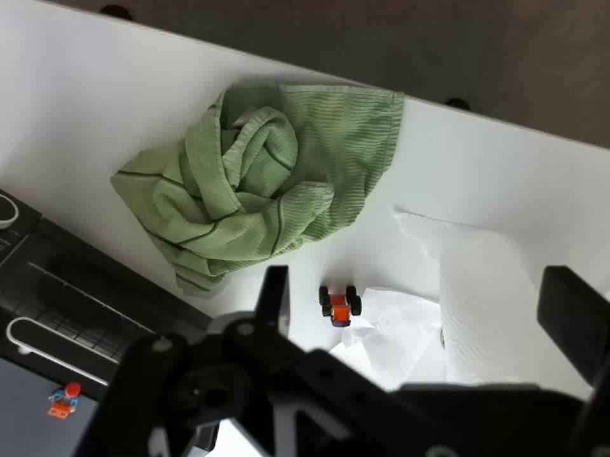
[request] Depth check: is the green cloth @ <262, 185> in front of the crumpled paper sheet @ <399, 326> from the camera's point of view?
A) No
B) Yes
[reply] B)
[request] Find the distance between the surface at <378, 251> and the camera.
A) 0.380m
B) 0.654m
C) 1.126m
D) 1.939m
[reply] B)
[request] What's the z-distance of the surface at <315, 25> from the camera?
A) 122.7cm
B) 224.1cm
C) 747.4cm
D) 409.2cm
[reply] A)
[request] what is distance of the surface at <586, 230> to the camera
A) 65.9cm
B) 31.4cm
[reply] A)
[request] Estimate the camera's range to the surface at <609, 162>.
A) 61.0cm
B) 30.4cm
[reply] A)
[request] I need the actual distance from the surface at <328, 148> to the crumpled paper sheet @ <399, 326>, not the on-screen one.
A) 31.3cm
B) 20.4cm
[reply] A)
